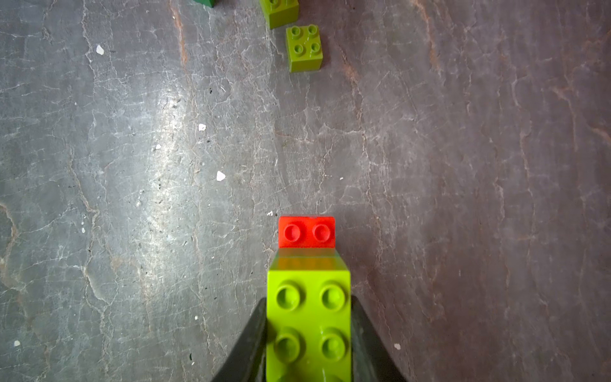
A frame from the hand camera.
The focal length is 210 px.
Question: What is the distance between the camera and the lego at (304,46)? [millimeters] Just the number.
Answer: 206

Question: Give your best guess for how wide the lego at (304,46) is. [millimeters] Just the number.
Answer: 32

